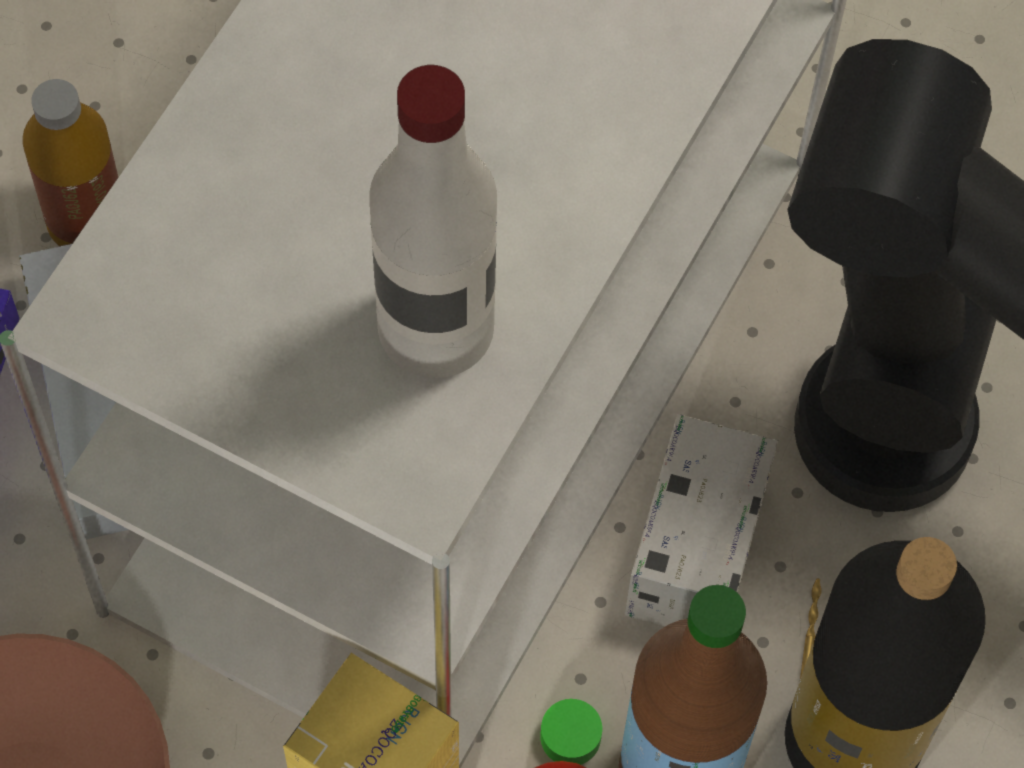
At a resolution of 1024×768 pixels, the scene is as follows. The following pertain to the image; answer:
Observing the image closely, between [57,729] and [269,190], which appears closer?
[269,190]

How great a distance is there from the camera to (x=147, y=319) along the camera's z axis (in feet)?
4.605

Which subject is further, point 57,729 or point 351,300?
point 57,729

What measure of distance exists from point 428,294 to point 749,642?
1.190ft

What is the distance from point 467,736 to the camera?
1725 millimetres

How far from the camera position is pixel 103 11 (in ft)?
6.428

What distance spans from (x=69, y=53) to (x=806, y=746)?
726 millimetres

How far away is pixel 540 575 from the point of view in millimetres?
1771

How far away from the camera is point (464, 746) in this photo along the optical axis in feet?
5.650

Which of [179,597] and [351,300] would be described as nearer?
[351,300]

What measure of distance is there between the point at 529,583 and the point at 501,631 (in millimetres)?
38

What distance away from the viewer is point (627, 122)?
145.7cm

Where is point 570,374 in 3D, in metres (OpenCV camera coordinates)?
(0.035, -0.006, 1.613)

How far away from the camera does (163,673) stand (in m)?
1.751

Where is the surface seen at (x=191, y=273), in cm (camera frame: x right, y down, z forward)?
(-16.6, -5.7, 141.5)

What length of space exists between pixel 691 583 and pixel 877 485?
0.158 m

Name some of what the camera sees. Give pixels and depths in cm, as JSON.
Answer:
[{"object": "cap", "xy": [571, 731], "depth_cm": 172.0}]

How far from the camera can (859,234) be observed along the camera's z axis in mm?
1508
